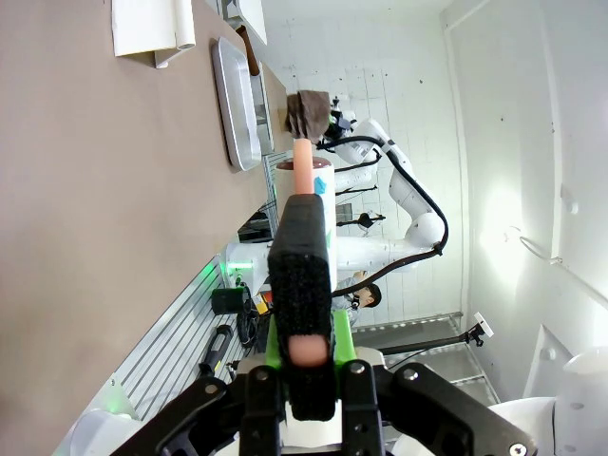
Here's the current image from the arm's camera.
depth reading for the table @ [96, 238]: 0.32 m
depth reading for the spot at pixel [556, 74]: 1.69 m
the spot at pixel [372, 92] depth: 3.58 m
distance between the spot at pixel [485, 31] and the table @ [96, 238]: 3.39 m
